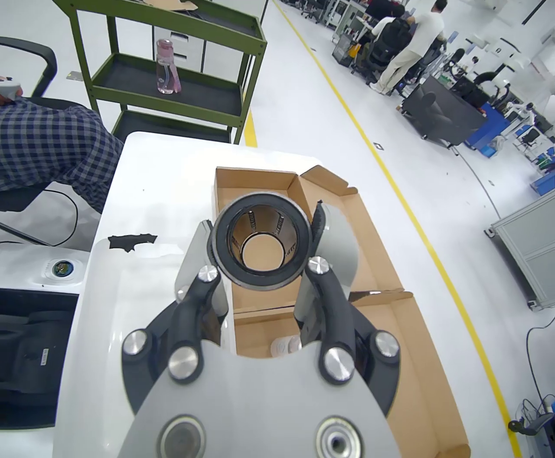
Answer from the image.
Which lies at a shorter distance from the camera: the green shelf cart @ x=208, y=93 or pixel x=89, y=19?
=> The green shelf cart @ x=208, y=93.
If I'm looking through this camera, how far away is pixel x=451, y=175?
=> 2331 millimetres.
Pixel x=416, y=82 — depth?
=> 3190 millimetres.
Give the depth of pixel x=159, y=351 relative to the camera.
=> 69 millimetres.
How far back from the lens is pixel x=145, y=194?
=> 464 millimetres.
